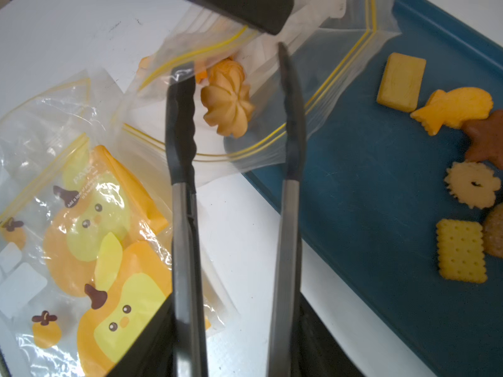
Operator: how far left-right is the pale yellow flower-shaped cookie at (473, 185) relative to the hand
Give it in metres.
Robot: 0.219 m right
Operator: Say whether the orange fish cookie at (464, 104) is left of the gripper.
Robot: no
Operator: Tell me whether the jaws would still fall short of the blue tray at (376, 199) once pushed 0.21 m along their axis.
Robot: no
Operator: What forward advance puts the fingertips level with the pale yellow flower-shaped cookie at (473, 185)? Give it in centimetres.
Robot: roughly 11.1 cm
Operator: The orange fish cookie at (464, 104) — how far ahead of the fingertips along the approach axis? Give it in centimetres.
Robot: roughly 14.9 cm
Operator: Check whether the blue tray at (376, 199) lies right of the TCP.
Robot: yes
